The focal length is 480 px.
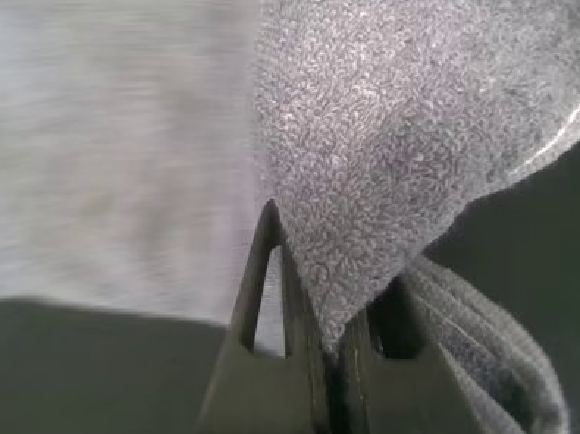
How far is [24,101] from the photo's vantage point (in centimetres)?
18.5

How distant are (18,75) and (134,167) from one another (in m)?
0.06

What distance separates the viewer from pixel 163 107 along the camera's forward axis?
0.650 feet

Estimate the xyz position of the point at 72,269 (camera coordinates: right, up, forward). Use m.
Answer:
(-0.094, -0.023, 0.202)

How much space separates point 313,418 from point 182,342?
136mm

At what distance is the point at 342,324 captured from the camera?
11.7 cm

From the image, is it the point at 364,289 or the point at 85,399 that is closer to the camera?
the point at 364,289

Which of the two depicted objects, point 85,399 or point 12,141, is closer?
point 12,141

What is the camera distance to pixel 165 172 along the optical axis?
0.20 m

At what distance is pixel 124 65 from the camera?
0.19 m

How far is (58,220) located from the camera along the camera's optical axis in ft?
0.64

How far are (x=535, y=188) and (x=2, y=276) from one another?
25.4 centimetres

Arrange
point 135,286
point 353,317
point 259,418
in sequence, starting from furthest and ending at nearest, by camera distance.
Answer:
point 135,286 → point 353,317 → point 259,418

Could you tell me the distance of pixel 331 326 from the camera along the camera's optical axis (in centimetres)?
11.7

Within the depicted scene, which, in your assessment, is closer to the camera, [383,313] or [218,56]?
[383,313]

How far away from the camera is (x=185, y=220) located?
0.21 m

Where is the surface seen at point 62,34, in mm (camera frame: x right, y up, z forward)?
(-89, 71, 184)

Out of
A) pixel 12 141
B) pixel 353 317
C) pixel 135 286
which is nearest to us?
pixel 353 317

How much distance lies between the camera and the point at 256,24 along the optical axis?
7.90 inches

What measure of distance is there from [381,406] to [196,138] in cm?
14.2

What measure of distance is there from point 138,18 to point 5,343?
15.0 centimetres

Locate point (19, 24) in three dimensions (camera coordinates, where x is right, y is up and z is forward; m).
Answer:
(-0.104, 0.074, 0.180)

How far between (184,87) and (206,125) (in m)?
0.02
